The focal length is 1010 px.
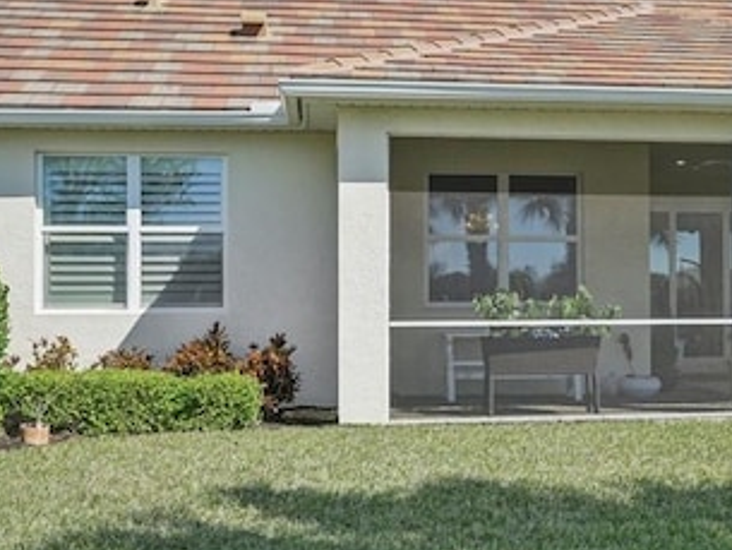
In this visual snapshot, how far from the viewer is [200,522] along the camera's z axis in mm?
6367

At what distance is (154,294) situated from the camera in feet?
39.3

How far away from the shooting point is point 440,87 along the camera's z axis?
9600mm

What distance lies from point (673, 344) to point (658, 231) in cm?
122

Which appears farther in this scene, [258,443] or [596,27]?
[596,27]

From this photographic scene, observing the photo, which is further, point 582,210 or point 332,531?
point 582,210

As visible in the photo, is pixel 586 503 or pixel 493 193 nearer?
pixel 586 503

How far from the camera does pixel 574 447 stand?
863cm

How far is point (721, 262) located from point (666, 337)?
3.23 feet

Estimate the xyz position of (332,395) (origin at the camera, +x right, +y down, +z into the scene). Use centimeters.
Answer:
(-37, 139, 1190)

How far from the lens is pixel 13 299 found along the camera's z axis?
468 inches

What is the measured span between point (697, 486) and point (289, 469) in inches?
123

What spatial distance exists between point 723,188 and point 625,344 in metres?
1.96

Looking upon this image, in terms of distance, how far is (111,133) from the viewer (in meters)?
11.9

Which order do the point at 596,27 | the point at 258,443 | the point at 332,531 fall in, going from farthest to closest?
the point at 596,27 > the point at 258,443 > the point at 332,531

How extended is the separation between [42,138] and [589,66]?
614 centimetres

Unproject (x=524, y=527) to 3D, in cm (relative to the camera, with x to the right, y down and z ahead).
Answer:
(95, 151, 600)

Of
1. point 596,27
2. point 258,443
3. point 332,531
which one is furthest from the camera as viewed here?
point 596,27

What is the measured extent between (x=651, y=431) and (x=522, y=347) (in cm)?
172

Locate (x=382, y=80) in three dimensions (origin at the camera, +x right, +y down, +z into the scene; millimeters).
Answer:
(171, -1831, 9614)

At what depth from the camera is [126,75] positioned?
1212 cm

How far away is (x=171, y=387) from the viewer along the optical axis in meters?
10.2

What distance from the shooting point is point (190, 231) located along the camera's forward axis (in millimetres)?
11963
